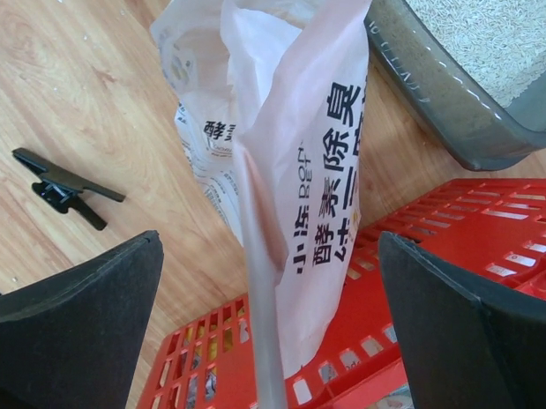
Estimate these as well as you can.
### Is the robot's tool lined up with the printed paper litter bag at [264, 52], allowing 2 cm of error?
no

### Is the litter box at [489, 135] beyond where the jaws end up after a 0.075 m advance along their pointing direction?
yes

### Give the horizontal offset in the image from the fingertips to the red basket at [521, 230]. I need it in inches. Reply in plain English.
Measured left/right from the fingertips, the red basket at [521, 230] sits 7.1 in to the right.

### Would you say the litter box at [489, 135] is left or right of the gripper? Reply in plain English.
Compared with the jaws, the litter box at [489, 135] is off to the right.

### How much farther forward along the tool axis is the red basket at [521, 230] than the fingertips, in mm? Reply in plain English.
The remaining forward travel before the fingers are even with the red basket at [521, 230] is 67 mm.

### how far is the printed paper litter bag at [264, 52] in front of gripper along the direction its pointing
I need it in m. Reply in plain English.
Along the tool axis, the printed paper litter bag at [264, 52] sits beyond the tool tip by 0.065 m.

